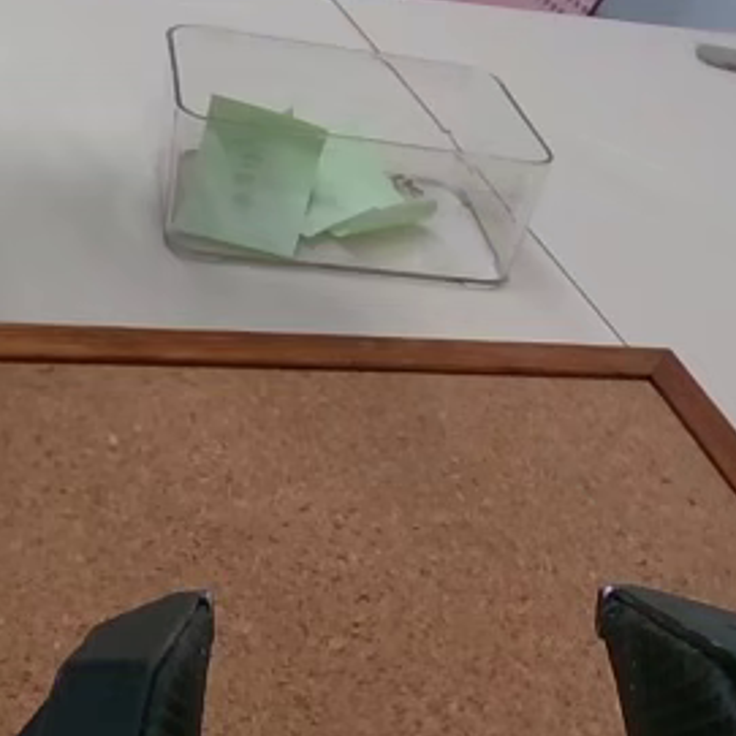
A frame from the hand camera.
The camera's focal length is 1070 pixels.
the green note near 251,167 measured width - 5 centimetres.
